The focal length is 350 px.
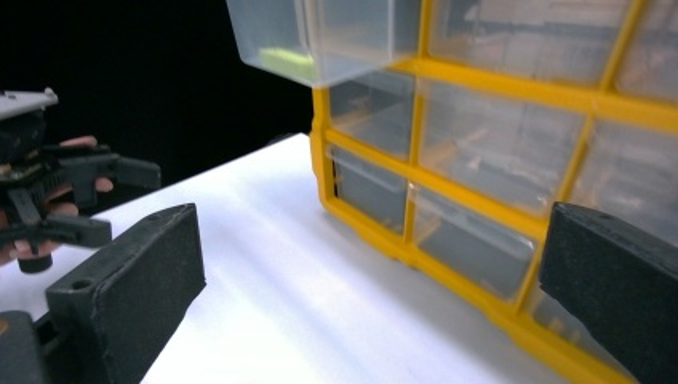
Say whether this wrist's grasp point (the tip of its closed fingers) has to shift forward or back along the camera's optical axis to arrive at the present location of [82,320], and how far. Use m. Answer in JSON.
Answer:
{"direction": "back", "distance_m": 0.056}

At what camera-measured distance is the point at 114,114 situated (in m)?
1.249

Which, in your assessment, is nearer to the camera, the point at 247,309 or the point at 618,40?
the point at 618,40

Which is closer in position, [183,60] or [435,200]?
[435,200]

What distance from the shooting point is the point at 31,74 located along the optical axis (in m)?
1.062

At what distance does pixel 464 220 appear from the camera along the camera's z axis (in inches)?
11.22

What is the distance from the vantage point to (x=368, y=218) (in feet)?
1.337

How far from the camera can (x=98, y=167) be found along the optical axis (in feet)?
1.056

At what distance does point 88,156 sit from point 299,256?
0.232 metres

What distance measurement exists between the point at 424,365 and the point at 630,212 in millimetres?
183

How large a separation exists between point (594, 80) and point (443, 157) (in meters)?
0.115

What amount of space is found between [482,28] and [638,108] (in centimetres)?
10.1

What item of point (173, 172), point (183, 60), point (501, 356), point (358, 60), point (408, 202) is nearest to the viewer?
point (358, 60)

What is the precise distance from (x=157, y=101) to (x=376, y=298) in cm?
129.6

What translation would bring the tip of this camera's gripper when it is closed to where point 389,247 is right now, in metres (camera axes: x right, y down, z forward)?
(0.046, 0.054, 0.265)

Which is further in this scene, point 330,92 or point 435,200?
point 330,92

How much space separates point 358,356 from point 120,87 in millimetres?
1318

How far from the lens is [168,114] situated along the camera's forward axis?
1.363 metres

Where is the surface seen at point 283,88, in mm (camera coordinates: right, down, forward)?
(-257, -484, 1635)

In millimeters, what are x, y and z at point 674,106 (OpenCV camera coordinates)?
(171, -44, 177)

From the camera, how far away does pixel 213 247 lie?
0.417m

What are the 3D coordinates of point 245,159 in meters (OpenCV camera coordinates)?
(-0.160, -0.056, 0.599)

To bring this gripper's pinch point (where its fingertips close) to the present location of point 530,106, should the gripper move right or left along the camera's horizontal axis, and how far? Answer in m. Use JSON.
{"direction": "right", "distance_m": 0.115}

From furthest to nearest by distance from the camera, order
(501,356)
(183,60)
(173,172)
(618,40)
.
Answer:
(173,172) → (183,60) → (501,356) → (618,40)

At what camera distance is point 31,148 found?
0.970ft

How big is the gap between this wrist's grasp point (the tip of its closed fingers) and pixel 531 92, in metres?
0.169

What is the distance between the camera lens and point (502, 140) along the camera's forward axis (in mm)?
245
